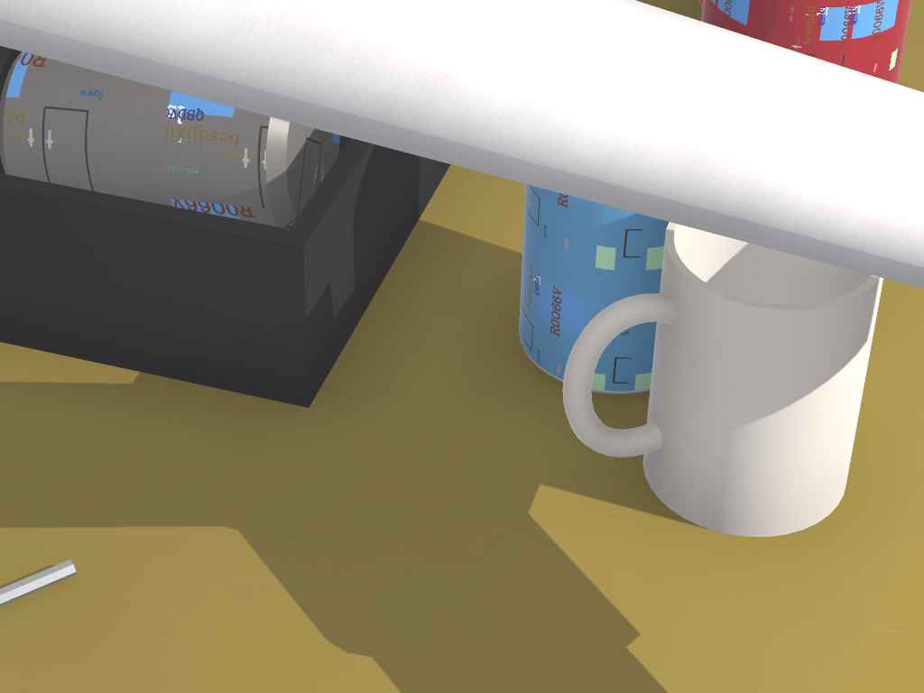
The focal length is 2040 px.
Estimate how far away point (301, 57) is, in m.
0.457
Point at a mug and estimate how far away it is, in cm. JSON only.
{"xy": [739, 383], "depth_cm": 68.6}
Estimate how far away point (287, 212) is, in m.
0.808
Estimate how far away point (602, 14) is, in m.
0.493
